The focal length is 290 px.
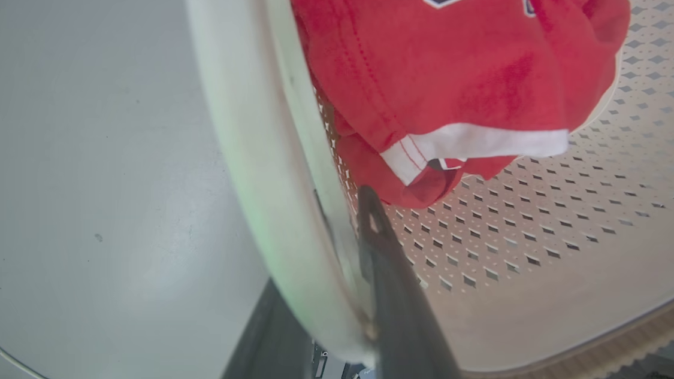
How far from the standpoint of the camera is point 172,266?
0.393 meters

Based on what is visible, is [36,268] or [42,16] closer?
[42,16]

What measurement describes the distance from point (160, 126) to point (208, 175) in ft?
0.317

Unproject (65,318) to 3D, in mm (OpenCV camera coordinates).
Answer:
(-350, 166, 381)

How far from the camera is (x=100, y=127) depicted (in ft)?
1.387

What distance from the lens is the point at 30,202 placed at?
1.449 feet

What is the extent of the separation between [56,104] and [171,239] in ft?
0.810

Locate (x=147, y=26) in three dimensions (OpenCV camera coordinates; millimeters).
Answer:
(-257, -221, 389)

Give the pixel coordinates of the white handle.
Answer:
(250, 149)

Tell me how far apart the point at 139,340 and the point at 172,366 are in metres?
0.056

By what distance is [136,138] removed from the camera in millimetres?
434

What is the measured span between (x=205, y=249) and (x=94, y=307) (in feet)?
0.574

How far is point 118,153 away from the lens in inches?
17.26

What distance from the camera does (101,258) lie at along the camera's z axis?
1.509ft

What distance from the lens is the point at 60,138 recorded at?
1.376 feet

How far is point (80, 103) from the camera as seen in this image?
0.409 meters
